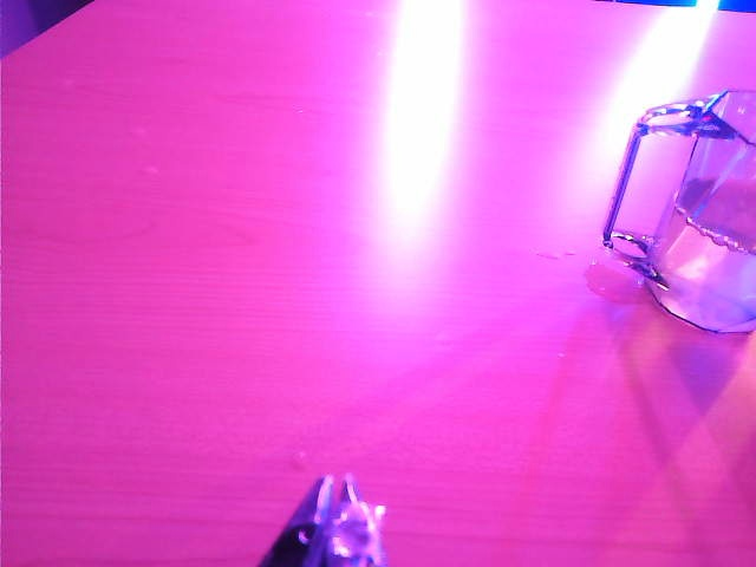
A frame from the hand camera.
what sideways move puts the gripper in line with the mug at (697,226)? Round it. 16 centimeters right
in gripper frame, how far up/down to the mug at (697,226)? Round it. 2 centimeters down
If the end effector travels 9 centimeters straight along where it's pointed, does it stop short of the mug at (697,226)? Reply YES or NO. YES
